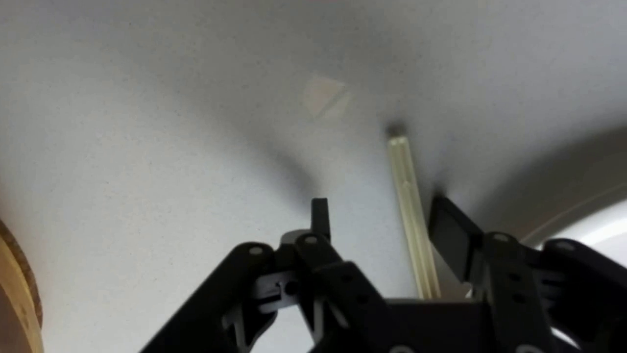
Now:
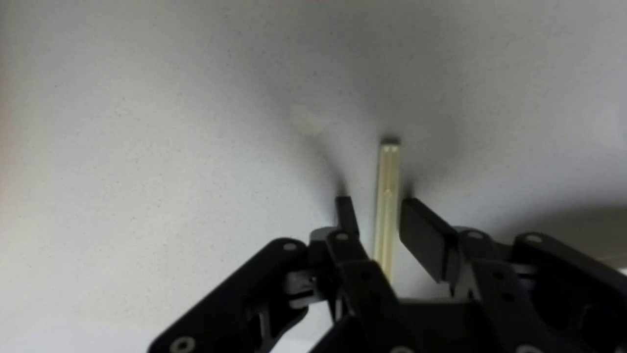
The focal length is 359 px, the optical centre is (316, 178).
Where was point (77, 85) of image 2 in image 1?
[64, 183]
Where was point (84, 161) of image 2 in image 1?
[96, 244]
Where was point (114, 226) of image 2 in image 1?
[140, 291]
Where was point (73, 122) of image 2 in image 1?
[73, 215]
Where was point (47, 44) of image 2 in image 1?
[28, 158]
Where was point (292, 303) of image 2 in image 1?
on the gripper
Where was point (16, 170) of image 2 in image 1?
[47, 268]
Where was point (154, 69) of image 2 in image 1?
[119, 149]
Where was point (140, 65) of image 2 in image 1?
[106, 149]
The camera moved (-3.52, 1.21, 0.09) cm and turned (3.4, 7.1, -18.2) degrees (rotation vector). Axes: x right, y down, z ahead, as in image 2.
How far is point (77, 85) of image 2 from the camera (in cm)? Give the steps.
In image 1: (64, 183)
Lens distortion: small
With the camera's turn undone = (64, 183) rotated by (-3.4, -7.1, 18.2) degrees = (2, 111)
Shift in x = 2 - 77 = -75 px
Pixels from centre = 2 - 316 = -314 px
Depth = (focal length * move right - pixels from centre * move ahead) / shift = (359 * (-3.52) - (-314) * 0.09) / (-75) = (-1263.68 - (-28.26)) / (-75) = -1235.42 / (-75) = 16.5 cm
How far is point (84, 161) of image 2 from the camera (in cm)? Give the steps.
In image 1: (96, 244)
Lens distortion: small
With the camera's turn undone = (96, 244) rotated by (-3.4, -7.1, 18.2) degrees = (13, 186)
Shift in x = 13 - 84 = -71 px
Pixels from centre = 13 - 316 = -303 px
Depth = (focal length * move right - pixels from centre * move ahead) / shift = (359 * (-3.52) - (-303) * 0.09) / (-71) = (-1263.68 - (-27.27)) / (-71) = -1236.41 / (-71) = 17.4 cm
